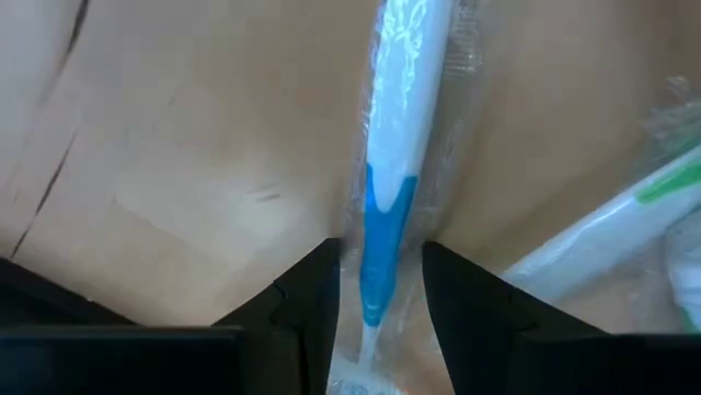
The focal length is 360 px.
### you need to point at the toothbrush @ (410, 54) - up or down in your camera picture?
up

